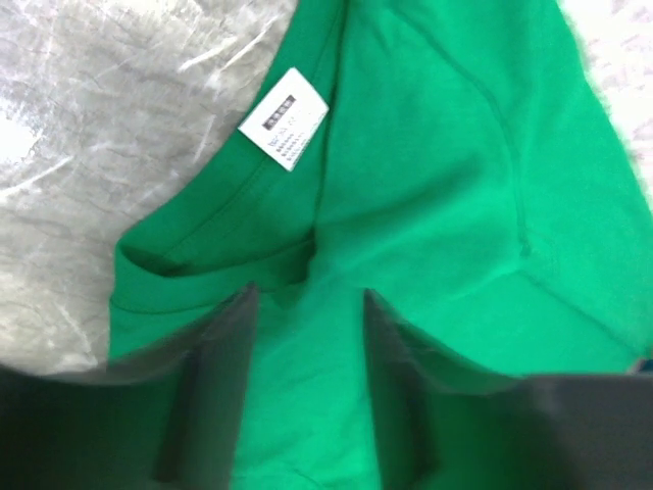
am i left of the green t-shirt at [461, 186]
Return a boolean.
Answer: true
right shift needed to reach the label at [282, 125]? Return a boolean.
Answer: false
Give the along-axis distance from the fingertip plane to the label at [282, 125]. (in centimetres) Digits only.
Answer: 6.2
What's the forward offset of the green t-shirt from the fingertips along the tool axis? (in centimetres) Digits only.
Answer: 8.8
